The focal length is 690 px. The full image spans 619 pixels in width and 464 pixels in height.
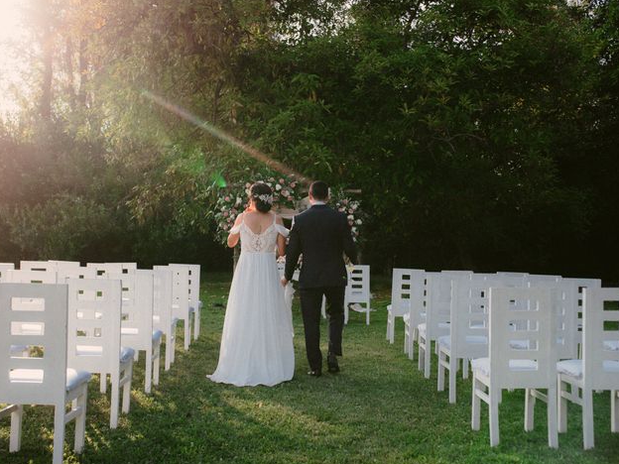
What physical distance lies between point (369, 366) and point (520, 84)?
19.4 ft

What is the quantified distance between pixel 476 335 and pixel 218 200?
6.94 meters

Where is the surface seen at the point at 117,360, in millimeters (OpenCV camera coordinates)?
(-1236, 827, 4461)

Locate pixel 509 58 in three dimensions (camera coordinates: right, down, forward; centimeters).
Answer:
(300, -260, 1042)

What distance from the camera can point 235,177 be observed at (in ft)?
31.9

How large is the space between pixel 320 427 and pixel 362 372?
93.1 inches

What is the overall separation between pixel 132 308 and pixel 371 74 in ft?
17.9

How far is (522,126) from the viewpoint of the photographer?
1137 centimetres

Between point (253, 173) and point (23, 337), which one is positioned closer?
point (23, 337)

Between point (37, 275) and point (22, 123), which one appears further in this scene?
point (22, 123)

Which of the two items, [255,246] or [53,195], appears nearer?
[255,246]

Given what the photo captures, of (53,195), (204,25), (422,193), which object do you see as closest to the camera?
(204,25)

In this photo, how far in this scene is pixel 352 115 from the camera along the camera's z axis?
1031 cm

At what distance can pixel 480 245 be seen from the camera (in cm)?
2114

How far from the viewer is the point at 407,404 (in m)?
5.57

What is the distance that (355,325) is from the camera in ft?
37.7

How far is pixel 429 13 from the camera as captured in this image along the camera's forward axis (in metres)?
10.4

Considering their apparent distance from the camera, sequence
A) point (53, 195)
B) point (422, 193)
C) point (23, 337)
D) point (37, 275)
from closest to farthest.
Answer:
point (23, 337) → point (37, 275) → point (422, 193) → point (53, 195)

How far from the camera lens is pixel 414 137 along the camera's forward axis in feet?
34.4

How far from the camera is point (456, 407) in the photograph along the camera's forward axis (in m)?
5.51

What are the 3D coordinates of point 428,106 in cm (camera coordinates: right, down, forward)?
(168, -178, 983)

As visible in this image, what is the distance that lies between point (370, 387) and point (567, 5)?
15.8 m

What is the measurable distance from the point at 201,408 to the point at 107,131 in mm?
6425
